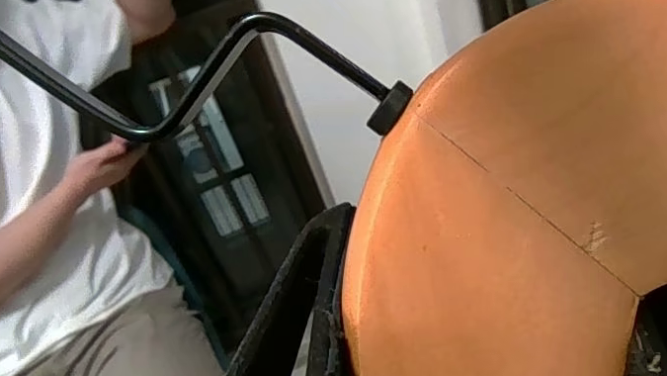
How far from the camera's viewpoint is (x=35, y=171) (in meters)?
1.148

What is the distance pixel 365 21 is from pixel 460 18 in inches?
8.17

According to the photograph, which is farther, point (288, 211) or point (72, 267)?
point (288, 211)

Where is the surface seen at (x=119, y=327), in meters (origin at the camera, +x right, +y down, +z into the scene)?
(-0.368, 0.243, 1.146)

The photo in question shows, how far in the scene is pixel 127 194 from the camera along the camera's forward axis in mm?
1380

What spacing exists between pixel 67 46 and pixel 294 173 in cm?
58.9

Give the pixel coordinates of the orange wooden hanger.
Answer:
(625, 141)

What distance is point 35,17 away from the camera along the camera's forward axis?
1.199 meters

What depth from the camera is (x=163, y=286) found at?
1.228 m

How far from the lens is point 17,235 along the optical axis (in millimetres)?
1055

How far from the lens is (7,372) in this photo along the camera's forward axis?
109.1 cm

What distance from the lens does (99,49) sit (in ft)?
4.004

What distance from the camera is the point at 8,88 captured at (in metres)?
1.149

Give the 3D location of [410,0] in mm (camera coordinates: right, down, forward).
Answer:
(173, -410, 1445)

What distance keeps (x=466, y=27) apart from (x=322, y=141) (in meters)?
0.409

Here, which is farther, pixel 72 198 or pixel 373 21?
pixel 373 21

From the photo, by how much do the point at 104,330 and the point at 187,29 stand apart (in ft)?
1.972
